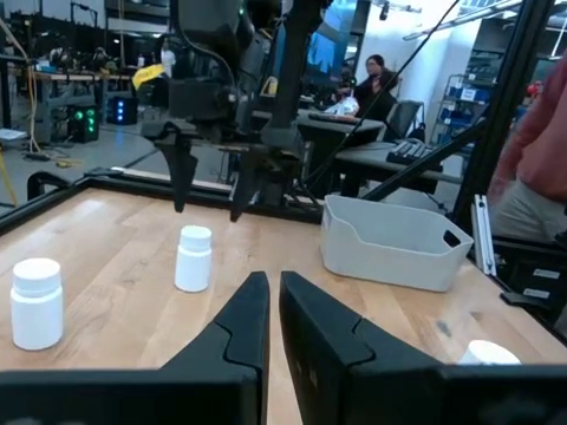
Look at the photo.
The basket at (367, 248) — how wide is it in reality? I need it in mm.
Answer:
192 mm.
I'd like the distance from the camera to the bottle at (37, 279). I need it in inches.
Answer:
12.1 in.
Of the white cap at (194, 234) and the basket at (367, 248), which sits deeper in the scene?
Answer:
The basket.
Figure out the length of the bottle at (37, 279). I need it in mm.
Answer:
78 mm.
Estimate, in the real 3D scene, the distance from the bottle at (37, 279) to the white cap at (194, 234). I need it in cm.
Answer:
17.1 cm.
